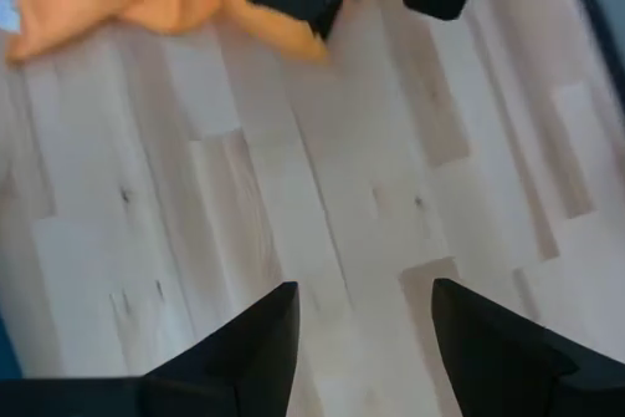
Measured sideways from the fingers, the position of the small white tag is 10.2 in left.
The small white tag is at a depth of 12.0 in.
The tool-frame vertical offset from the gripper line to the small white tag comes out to 3.9 in up.
